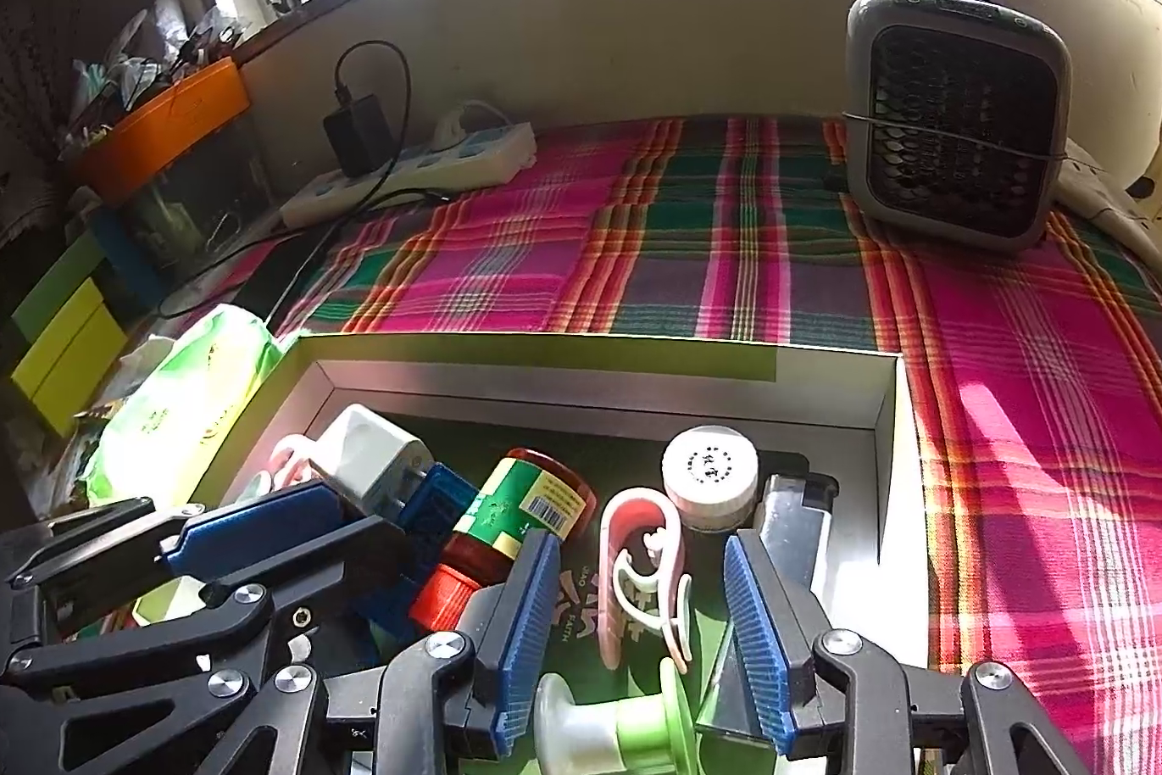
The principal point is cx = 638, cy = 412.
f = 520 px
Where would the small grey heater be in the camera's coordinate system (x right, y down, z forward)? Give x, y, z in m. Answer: [0.149, -0.151, 0.173]
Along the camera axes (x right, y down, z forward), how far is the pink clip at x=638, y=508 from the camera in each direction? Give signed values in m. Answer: [0.000, 0.026, 0.141]
